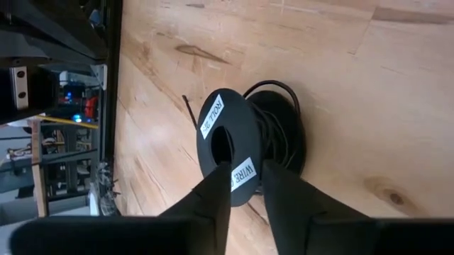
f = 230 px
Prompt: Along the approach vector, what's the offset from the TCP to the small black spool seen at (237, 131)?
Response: 1.3 cm

